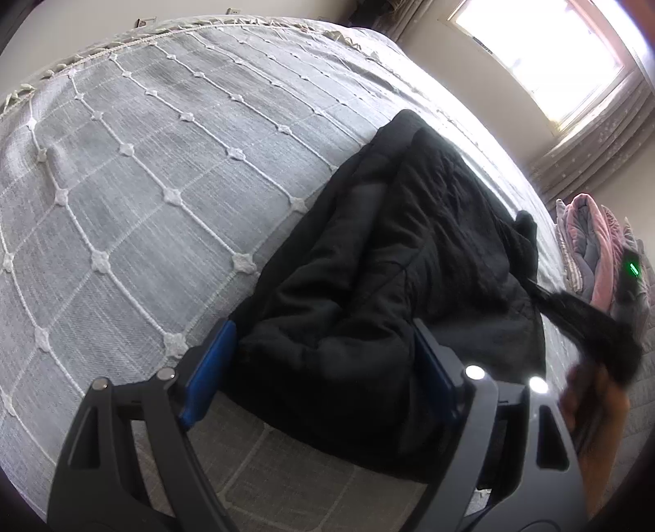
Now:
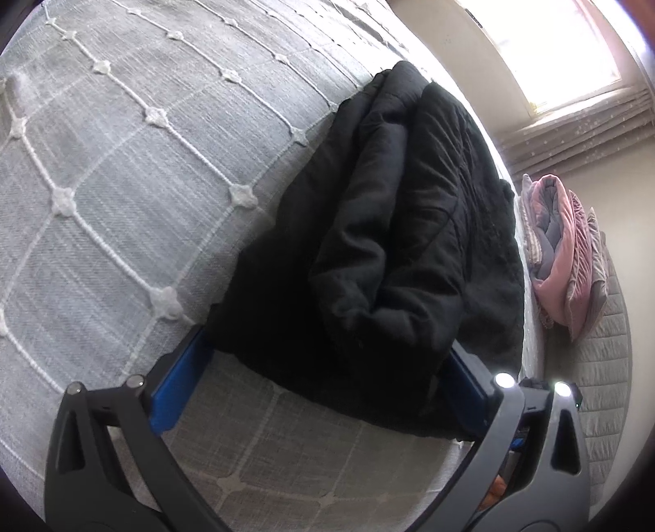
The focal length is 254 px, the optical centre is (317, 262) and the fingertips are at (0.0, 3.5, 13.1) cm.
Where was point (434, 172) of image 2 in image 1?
[396, 228]
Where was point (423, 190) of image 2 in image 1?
[385, 247]
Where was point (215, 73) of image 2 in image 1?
[222, 152]
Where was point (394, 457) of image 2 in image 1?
[396, 506]
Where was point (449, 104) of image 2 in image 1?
[433, 151]
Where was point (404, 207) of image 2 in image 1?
[364, 265]
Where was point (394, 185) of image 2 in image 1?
[354, 247]
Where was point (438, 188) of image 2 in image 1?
[399, 243]
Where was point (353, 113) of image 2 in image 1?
[339, 179]
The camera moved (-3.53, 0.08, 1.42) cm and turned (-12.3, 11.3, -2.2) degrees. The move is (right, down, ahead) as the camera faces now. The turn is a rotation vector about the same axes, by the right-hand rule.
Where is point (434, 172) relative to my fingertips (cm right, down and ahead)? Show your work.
Same point in image 1: (396, 228)
Lens distortion: too large to triangulate
Depth: about 12.0 cm
Right of the camera: about 6.3 cm
Down from the camera: about -4.8 cm
Offset = (right, down, depth) - fingertips = (6.3, -4.8, 12.0) - (0.0, 3.5, 13.1) = (6.3, -8.3, -1.1) cm
If I closed now, would that point be between the fingertips? no
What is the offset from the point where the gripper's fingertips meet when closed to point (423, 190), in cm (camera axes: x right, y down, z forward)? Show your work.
Same point in image 1: (385, 247)
Lens distortion: too large to triangulate
Depth: about 11.7 cm
Right of the camera: about 5.4 cm
Down from the camera: about -3.6 cm
Offset = (right, down, depth) - fingertips = (5.4, -3.6, 11.7) - (0.0, 3.5, 13.1) = (5.4, -7.1, -1.4) cm
If I closed now, would that point be between the fingertips? no
